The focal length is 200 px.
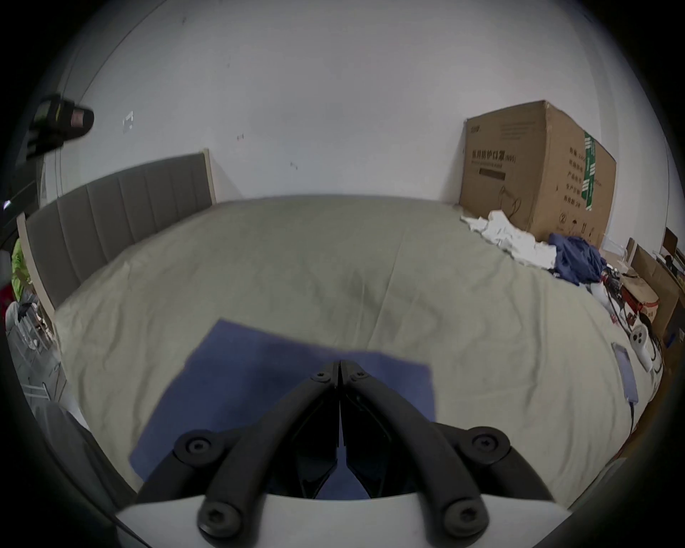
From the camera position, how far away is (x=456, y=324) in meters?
0.237

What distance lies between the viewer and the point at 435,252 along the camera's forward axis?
0.421 meters

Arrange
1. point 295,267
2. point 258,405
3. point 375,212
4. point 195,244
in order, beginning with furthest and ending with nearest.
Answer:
point 375,212 → point 195,244 → point 295,267 → point 258,405

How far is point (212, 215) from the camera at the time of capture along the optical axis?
780 millimetres

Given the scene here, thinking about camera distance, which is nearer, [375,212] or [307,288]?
[307,288]

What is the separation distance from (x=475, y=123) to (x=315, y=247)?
98.3 centimetres

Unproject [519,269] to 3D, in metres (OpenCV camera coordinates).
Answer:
(0.416, -0.011, 0.359)

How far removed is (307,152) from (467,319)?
1.070 m

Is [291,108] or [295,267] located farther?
[291,108]

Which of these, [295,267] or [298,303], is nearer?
[298,303]

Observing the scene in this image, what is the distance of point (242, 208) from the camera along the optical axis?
2.770ft

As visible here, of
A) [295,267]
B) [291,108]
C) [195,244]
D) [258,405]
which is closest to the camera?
[258,405]

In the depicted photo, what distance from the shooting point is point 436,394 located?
16.0 centimetres

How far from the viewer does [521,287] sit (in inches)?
11.81

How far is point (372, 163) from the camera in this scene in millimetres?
947

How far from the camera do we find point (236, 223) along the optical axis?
0.625 m

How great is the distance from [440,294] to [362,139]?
3.064 feet

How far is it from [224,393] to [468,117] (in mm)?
1350

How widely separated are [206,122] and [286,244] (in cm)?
122.7

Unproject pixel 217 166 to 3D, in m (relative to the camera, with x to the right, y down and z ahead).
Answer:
(-0.798, -0.691, 1.017)

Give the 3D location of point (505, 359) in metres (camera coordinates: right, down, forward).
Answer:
(0.197, 0.103, 0.180)

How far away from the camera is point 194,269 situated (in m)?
0.366

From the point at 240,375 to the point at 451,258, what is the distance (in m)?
0.434
